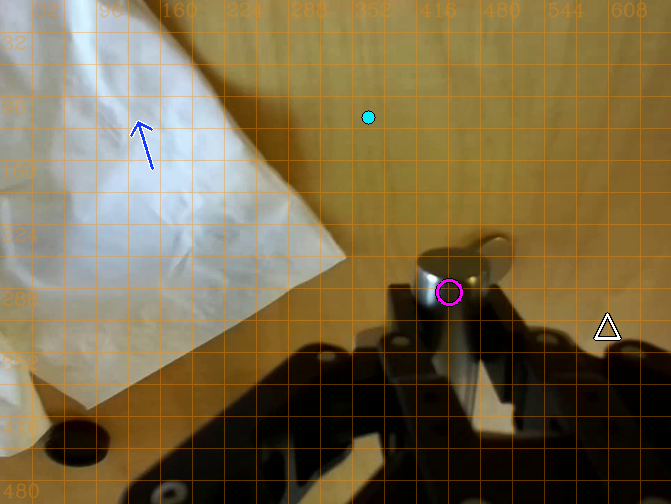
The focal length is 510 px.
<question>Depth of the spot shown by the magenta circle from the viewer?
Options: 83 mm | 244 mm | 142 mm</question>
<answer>142 mm</answer>
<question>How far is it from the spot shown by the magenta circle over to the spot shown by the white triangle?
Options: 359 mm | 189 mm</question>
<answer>189 mm</answer>
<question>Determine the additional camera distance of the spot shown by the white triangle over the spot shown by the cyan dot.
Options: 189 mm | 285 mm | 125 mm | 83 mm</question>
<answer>83 mm</answer>
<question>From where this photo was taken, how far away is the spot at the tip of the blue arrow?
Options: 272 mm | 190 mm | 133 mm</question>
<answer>190 mm</answer>
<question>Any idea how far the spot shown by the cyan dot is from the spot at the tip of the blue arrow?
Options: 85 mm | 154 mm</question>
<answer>85 mm</answer>
